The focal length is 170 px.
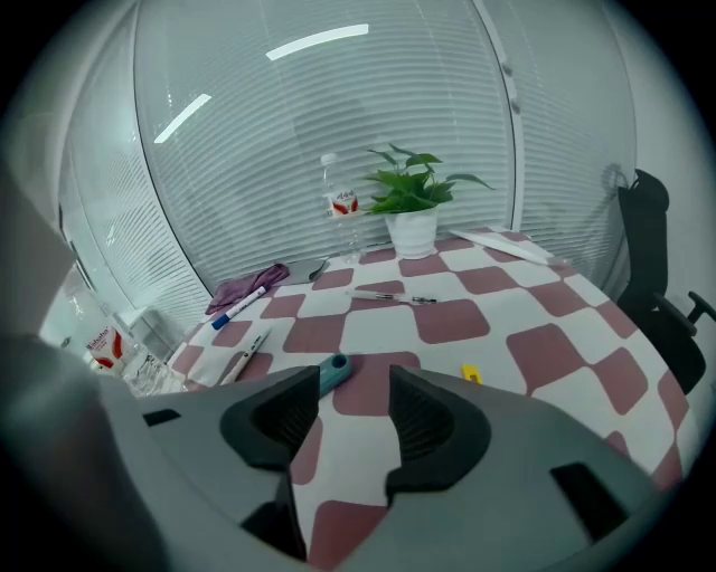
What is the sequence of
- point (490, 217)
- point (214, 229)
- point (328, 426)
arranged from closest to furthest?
1. point (328, 426)
2. point (490, 217)
3. point (214, 229)

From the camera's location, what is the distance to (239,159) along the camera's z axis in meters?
0.339

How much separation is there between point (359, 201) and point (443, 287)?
0.979ft

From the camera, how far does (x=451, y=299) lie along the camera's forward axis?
0.213 meters

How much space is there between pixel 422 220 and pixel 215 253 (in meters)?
0.647

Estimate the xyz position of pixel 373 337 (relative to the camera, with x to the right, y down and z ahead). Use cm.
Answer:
(2.1, 6.6, 19.6)

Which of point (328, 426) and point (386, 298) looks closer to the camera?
point (328, 426)

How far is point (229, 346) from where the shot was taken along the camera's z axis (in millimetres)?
237

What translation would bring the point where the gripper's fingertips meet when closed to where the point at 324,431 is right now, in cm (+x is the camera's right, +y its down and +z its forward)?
(-2.0, 7.7, 1.1)

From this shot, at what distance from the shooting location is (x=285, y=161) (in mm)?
351

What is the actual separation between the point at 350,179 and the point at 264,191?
0.235 meters

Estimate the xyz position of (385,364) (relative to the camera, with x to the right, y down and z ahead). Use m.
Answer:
(0.030, 0.084, 0.162)

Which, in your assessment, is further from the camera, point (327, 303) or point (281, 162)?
point (281, 162)

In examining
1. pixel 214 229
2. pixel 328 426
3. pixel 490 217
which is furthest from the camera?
pixel 214 229

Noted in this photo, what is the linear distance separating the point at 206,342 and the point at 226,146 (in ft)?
1.629

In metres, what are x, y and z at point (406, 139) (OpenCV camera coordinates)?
(0.119, -0.338, 0.316)

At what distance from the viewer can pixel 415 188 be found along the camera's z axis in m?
0.258

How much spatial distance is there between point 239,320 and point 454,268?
1.375 ft

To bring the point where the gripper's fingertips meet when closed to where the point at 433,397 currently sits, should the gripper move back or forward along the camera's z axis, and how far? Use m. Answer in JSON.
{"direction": "back", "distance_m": 0.049}

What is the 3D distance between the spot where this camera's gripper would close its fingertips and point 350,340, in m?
0.096

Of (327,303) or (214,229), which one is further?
(214,229)

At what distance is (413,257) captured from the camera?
324mm

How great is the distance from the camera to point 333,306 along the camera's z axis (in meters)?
0.266

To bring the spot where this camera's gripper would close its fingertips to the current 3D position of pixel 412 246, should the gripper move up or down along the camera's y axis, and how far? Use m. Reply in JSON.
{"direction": "up", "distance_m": 0.123}

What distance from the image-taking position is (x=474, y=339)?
0.155 meters

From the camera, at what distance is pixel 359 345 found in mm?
191

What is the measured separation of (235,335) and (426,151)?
22.40 inches
